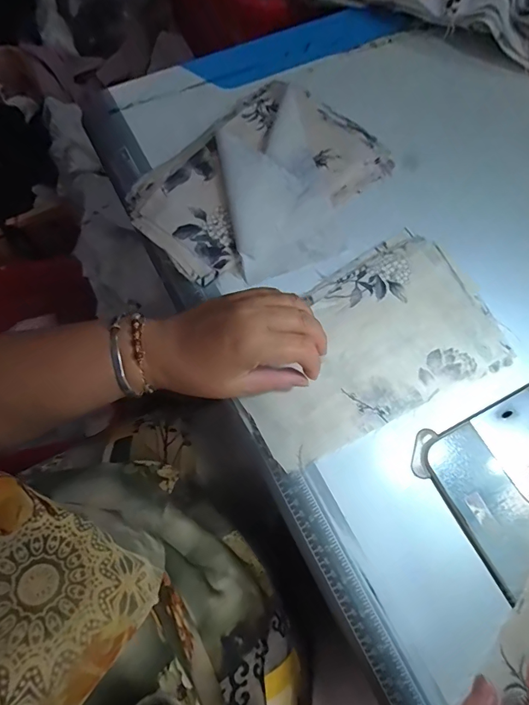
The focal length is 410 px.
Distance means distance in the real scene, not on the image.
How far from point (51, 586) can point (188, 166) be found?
0.391m

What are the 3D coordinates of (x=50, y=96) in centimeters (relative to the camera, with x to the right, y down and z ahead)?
(-46.3, -55.1, 96.1)

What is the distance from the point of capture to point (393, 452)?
0.333 meters

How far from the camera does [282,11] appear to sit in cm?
60.1

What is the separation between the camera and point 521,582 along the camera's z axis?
0.943 feet

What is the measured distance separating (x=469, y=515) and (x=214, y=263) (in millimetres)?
309

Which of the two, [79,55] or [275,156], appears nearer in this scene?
[275,156]

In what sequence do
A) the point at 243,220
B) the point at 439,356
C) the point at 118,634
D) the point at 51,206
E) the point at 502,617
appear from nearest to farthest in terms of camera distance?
the point at 118,634
the point at 502,617
the point at 439,356
the point at 243,220
the point at 51,206

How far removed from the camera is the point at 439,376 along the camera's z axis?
0.353 meters

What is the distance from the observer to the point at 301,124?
1.484 feet

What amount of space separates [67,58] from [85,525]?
3.889 feet

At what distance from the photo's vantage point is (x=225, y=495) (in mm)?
432

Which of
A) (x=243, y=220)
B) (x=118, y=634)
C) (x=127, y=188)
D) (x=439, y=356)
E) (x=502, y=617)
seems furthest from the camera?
(x=127, y=188)

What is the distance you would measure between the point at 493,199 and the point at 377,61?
22.7 cm

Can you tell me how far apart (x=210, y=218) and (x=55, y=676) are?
36.4 cm

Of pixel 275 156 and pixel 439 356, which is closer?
pixel 439 356

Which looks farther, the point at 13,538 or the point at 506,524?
the point at 506,524

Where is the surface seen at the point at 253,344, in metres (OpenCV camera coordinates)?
(-0.007, -0.005, 0.282)

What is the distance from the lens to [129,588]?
19.4 cm

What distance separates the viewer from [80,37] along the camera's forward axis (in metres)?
1.040

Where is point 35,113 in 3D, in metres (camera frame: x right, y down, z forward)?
(-0.579, -0.601, 1.119)

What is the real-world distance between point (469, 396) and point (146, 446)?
34.4cm

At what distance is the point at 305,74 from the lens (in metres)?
0.509
